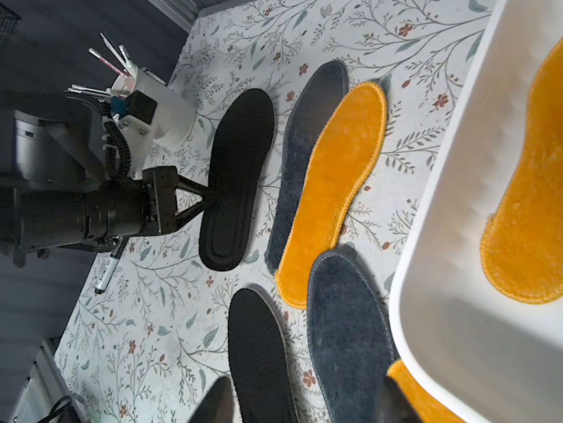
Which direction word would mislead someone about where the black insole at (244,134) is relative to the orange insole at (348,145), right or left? Right
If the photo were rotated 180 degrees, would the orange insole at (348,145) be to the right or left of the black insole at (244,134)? Left
